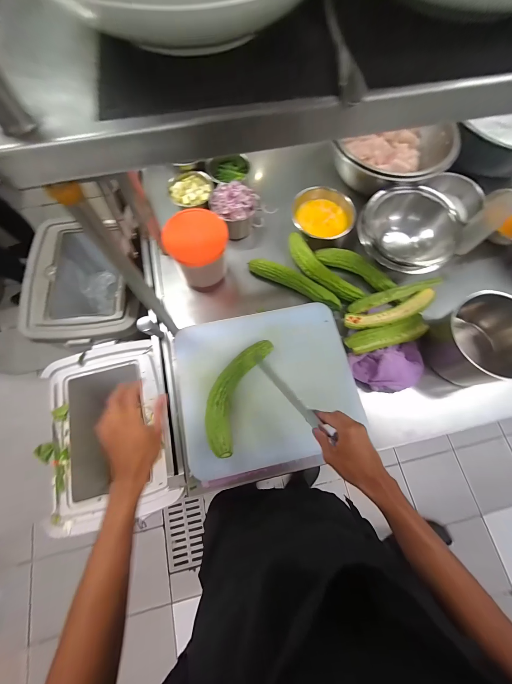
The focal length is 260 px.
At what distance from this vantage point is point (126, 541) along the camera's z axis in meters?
0.350

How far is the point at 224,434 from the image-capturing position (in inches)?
20.23

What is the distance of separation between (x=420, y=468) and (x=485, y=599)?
51.40 inches

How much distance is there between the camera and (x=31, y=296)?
862mm

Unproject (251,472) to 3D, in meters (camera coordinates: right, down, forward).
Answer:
(-0.010, 0.281, 0.560)

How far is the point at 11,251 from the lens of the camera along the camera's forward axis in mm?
1604

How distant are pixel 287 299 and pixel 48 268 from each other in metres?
0.836

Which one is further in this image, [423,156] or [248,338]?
[423,156]

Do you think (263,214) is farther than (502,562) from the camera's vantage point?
No

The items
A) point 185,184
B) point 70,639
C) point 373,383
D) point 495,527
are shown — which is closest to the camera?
point 70,639

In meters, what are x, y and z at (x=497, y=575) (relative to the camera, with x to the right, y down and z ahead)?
(1.111, 1.074, 1.193)

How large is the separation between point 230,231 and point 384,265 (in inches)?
17.43

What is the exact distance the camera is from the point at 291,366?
689 millimetres

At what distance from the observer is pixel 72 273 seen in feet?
3.420

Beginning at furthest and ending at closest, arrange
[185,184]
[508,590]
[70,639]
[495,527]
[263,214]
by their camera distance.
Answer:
[495,527] → [508,590] → [263,214] → [185,184] → [70,639]

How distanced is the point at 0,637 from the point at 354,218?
228.5 centimetres

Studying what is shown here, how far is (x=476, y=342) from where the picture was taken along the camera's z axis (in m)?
0.669

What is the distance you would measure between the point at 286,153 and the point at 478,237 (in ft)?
2.050

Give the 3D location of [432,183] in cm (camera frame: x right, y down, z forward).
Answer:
(52.3, -47.0, 77.0)

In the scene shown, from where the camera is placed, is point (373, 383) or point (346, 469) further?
point (373, 383)

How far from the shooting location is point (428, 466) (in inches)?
54.49

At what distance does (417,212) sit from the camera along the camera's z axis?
668 millimetres

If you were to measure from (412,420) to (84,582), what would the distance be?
66.1cm
